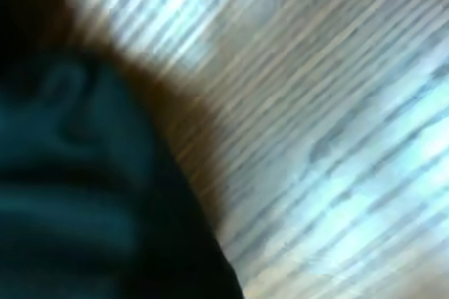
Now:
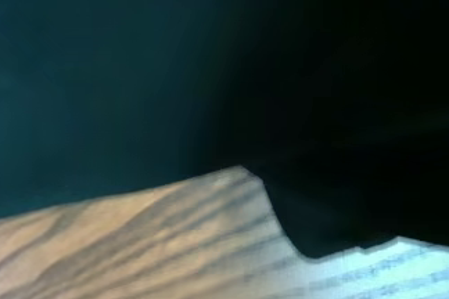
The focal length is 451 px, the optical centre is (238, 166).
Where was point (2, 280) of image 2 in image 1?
out of view
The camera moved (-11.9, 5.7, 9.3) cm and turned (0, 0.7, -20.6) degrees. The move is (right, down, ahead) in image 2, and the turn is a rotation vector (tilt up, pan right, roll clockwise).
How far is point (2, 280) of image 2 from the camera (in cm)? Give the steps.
In image 1: out of view, so can't triangulate
Estimated depth: about 17.8 cm
